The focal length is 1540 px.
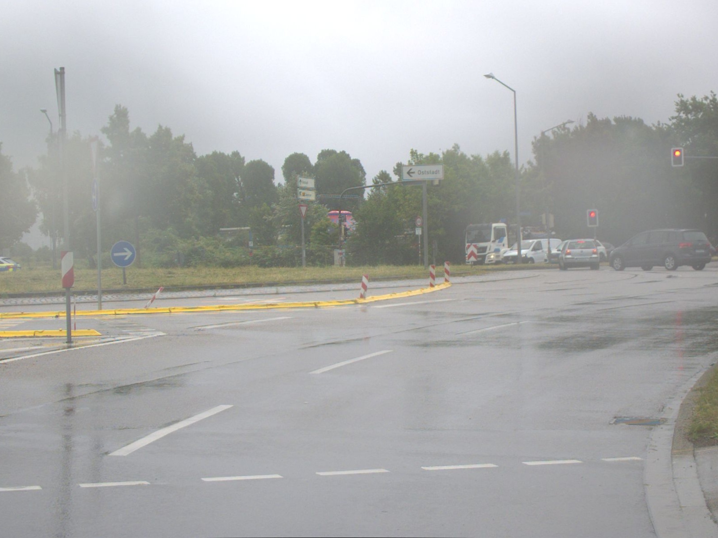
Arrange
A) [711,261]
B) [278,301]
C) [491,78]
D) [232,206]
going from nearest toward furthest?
[278,301]
[232,206]
[491,78]
[711,261]

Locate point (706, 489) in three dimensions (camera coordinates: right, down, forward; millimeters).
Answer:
(2061, 1302, 9166)

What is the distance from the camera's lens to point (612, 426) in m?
12.4

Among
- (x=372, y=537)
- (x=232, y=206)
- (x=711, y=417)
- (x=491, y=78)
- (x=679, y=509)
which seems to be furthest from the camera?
(x=491, y=78)

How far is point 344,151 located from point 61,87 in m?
25.5

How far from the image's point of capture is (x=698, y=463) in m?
10.3

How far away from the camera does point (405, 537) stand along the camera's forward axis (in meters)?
7.68

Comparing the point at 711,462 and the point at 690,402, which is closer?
the point at 711,462

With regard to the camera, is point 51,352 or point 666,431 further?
point 51,352

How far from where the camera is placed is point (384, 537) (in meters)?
7.63

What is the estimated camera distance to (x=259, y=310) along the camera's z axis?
28.2 metres

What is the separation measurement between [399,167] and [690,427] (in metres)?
34.5

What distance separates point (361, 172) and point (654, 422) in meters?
33.6

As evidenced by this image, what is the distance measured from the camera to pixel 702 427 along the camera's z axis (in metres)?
11.5

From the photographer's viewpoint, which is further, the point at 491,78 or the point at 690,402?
the point at 491,78

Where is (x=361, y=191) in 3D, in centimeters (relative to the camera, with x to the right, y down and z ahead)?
(7, -229, 4570)

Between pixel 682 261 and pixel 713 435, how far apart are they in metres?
50.1

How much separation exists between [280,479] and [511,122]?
120ft

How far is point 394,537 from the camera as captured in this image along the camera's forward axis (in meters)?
7.69

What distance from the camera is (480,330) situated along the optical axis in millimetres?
45476

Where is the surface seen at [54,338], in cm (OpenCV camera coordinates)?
(-425, 97, 2144)

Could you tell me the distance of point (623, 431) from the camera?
1208 centimetres

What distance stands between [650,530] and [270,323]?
648 inches
